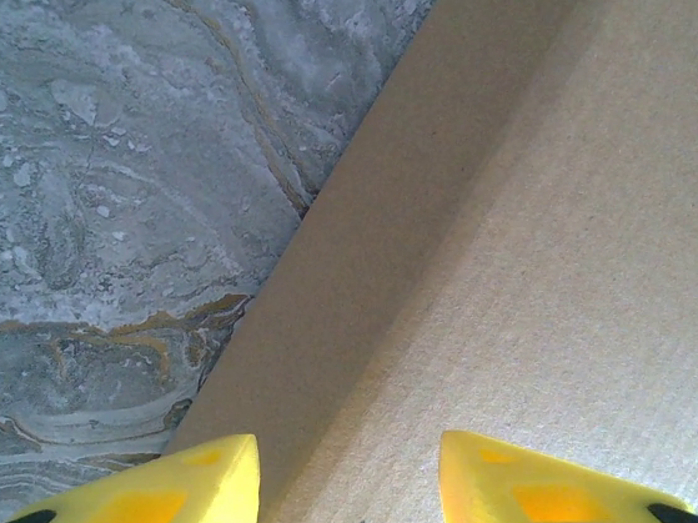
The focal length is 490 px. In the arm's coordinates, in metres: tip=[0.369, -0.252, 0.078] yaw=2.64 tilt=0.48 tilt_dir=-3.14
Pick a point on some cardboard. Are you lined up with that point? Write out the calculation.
Cardboard: at (503, 336)
Where the gripper would land: (338, 449)
Gap right in the image ≈ 0.038 m
Gap up in the image ≈ 0.018 m
Image right, in the arm's axes = (cos(yaw), sin(yaw)) = (cos(2.64), sin(2.64)) = (-0.877, 0.481)
Image up, in the arm's axes = (-sin(yaw), cos(yaw)) = (-0.481, -0.877)
Move = gap right × image right + gap up × image up = 0.038 × (-0.877, 0.481) + 0.018 × (-0.481, -0.877) = (-0.042, 0.002) m
Target = tip + move = (0.369, -0.252) + (-0.042, 0.002) = (0.327, -0.250) m
Length of the move = √((-0.042)² + 0.002²) = 0.042 m
Lined up (within 0.02 m)? 0.042 ≥ 0.02, so no
